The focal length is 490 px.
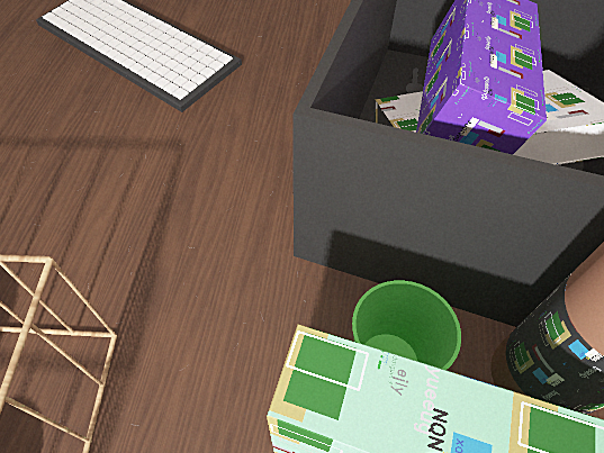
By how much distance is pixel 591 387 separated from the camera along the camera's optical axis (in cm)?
37.7

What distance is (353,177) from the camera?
41.4 cm

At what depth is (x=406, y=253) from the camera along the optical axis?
47.8 centimetres

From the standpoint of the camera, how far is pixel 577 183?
1.130 ft

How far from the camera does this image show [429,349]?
0.468 meters

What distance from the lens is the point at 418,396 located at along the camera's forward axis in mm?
316

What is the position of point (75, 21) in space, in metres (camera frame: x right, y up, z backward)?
(-0.379, 0.343, -0.783)

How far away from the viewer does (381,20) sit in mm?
613

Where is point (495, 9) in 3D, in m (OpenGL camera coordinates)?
(0.172, 0.196, -0.460)

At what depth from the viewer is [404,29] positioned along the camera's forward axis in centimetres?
72.6
